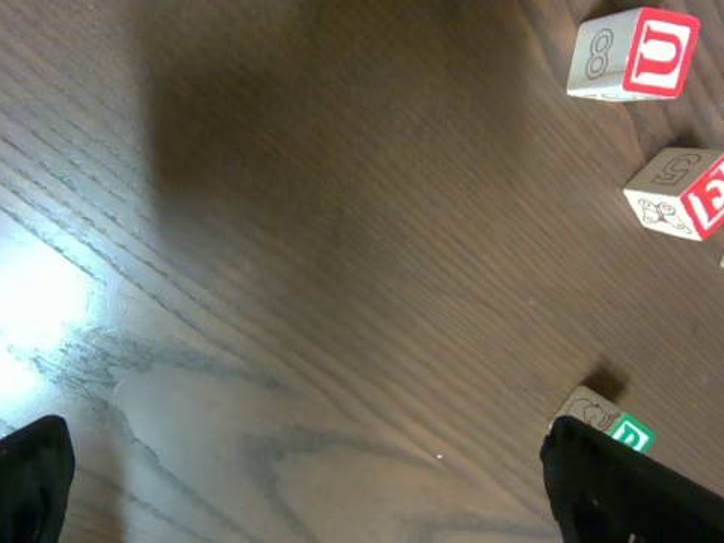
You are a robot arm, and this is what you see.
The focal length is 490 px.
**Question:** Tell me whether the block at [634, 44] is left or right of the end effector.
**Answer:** right

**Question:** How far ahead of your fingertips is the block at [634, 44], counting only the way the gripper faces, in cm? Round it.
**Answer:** 14 cm

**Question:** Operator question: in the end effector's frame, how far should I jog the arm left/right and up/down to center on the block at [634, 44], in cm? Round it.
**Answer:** right: 13 cm, up: 7 cm

